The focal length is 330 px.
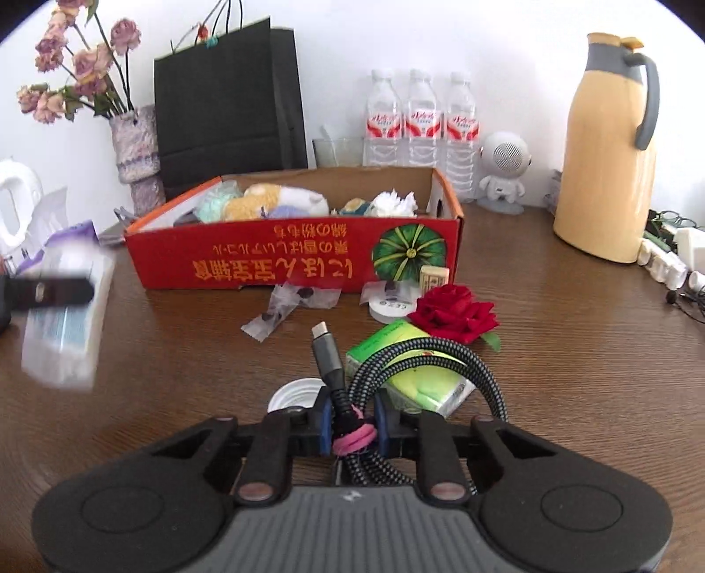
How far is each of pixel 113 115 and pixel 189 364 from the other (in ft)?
1.968

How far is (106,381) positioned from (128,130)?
1.690ft

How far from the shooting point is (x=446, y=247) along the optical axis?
0.785 ft

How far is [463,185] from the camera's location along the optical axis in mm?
482

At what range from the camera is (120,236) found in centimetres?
48.0

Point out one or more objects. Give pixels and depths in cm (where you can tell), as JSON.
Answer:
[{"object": "clear plastic cotton-bud box", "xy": [61, 316]}, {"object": "brown wooden table", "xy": [573, 352], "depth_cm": 20.5}]

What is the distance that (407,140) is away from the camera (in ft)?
1.509

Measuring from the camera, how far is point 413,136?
0.449 meters

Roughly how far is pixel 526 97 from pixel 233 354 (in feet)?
1.914

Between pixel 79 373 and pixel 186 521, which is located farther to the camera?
pixel 79 373

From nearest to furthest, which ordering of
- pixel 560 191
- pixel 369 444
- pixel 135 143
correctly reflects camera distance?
pixel 369 444 < pixel 560 191 < pixel 135 143

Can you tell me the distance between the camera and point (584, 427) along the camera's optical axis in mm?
153

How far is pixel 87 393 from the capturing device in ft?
0.618

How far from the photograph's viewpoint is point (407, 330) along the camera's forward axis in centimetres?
20.3

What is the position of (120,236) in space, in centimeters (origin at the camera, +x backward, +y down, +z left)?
(-48.0, -15.0, 42.9)

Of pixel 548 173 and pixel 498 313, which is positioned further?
pixel 548 173

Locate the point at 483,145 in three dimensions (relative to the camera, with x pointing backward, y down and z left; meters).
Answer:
(-0.443, -0.274, -0.207)

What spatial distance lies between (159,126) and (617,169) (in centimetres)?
70.3
